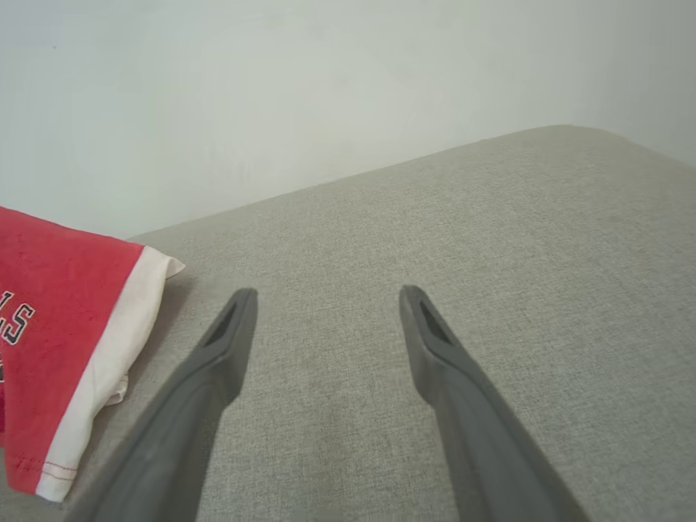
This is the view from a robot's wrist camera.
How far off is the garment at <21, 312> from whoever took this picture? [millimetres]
approx. 206 mm
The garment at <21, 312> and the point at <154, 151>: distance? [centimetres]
approx. 43 cm
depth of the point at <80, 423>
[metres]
approx. 0.19 m
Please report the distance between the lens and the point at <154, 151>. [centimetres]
approx. 57 cm
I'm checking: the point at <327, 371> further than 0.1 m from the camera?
yes
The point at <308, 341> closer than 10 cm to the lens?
no
